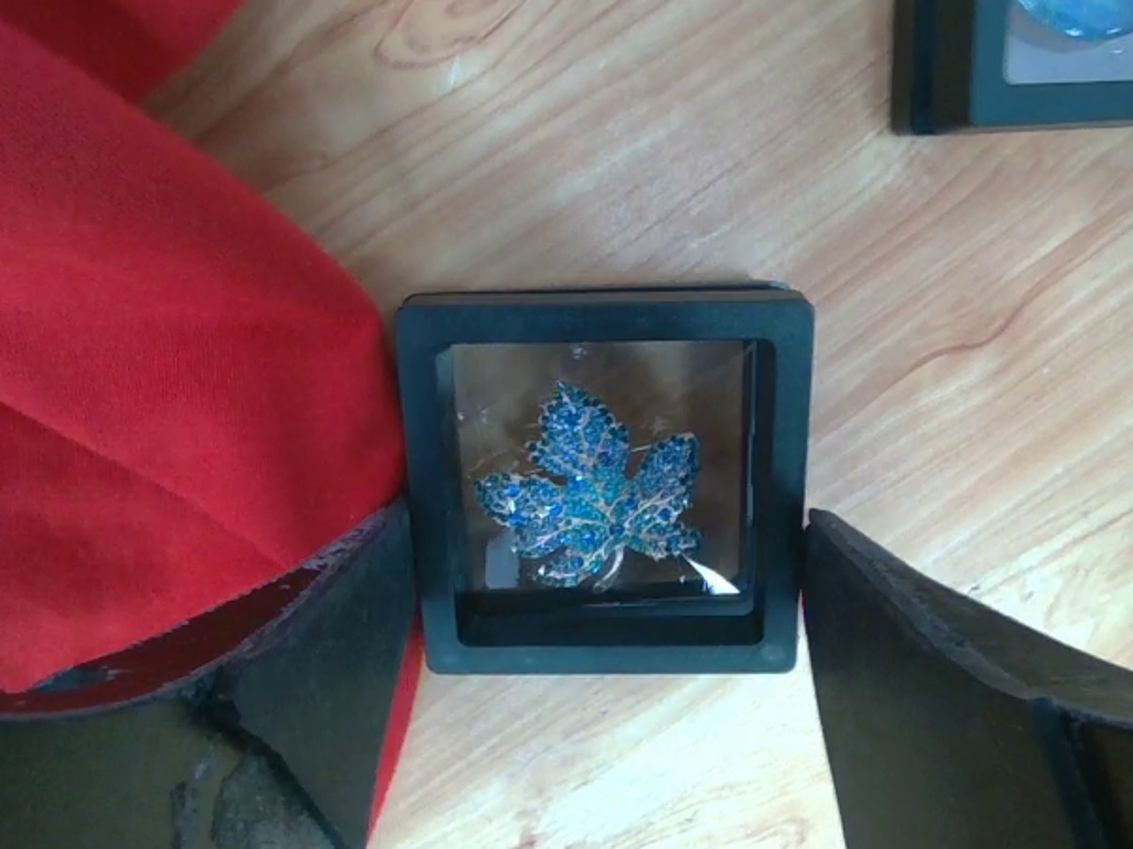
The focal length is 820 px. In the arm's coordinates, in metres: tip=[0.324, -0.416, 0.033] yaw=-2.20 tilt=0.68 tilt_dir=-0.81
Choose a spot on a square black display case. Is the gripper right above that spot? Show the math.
Square black display case: at (610, 635)
Going straight down, the gripper lands at: (609, 526)
Gap right in the image ≈ 0.000 m
Gap up in the image ≈ -0.020 m
Image right, in the arm's axes = (cos(yaw), sin(yaw)) = (cos(-2.20), sin(-2.20)) = (-0.589, -0.808)
Image up, in the arm's axes = (-sin(yaw), cos(yaw)) = (0.808, -0.589)
Move = gap right · image right + gap up · image up = 0.000 · (-0.589, -0.808) + (-0.020) · (0.808, -0.589) = (-0.016, 0.012) m
Target = tip + move = (0.324, -0.416) + (-0.016, 0.012) = (0.308, -0.404) m
Length of the move = √((-0.016)² + 0.012²) = 0.02000 m
Lined up (within 0.02 m)? 0.02000 ≥ 0.02, so no
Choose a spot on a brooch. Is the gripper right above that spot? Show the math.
Brooch: at (595, 484)
Going straight down, the gripper lands at: (609, 526)
Gap right in the image ≈ -0.002 m
Gap up in the image ≈ 0.008 m
Image right, in the arm's axes = (cos(yaw), sin(yaw)) = (cos(-2.20), sin(-2.20)) = (-0.589, -0.808)
Image up, in the arm's axes = (-sin(yaw), cos(yaw)) = (0.808, -0.589)
Move = gap right · image right + gap up · image up = -0.002 · (-0.589, -0.808) + 0.008 · (0.808, -0.589) = (0.008, -0.003) m
Target = tip + move = (0.324, -0.416) + (0.008, -0.003) = (0.332, -0.419) m
Length of the move = √(0.008² + (-0.003)²) = 0.009 m
Lined up (within 0.02 m)? 0.009 < 0.02, so yes
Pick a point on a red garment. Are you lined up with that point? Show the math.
Red garment: at (31, 349)
Going straight down, the gripper lands at: (609, 526)
Gap right in the image ≈ -0.091 m
Gap up in the image ≈ 0.034 m
Image right, in the arm's axes = (cos(yaw), sin(yaw)) = (cos(-2.20), sin(-2.20)) = (-0.589, -0.808)
Image up, in the arm's axes = (-sin(yaw), cos(yaw)) = (0.808, -0.589)
Move = gap right · image right + gap up · image up = -0.091 · (-0.589, -0.808) + 0.034 · (0.808, -0.589) = (0.081, 0.054) m
Target = tip + move = (0.324, -0.416) + (0.081, 0.054) = (0.405, -0.362) m
Length of the move = √(0.081² + 0.054²) = 0.097 m
Lined up (within 0.02 m)? 0.097 ≥ 0.02, so no
